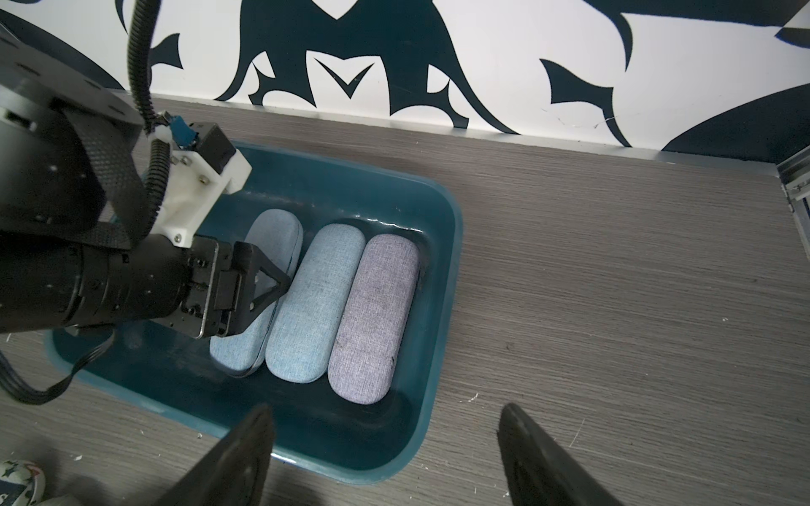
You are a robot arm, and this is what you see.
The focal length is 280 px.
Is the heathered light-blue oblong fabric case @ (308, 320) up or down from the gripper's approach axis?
down
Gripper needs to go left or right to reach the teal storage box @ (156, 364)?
left
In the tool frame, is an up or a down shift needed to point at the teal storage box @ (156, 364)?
down
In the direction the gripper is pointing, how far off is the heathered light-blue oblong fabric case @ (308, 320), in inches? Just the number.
5.8
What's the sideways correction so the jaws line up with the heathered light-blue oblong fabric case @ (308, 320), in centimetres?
left by 7.8
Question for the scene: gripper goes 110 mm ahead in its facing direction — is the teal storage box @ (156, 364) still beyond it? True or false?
true
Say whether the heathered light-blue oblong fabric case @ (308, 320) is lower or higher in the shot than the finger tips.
higher
